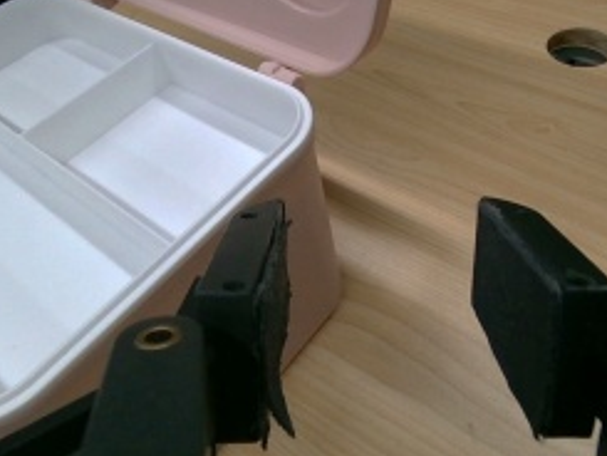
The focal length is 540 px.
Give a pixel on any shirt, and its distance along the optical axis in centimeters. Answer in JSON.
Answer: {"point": null, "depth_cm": null}
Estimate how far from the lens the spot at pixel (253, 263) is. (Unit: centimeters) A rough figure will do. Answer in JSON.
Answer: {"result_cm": 8}
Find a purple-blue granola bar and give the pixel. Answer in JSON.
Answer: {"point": null}
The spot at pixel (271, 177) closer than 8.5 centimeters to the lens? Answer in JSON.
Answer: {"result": false}
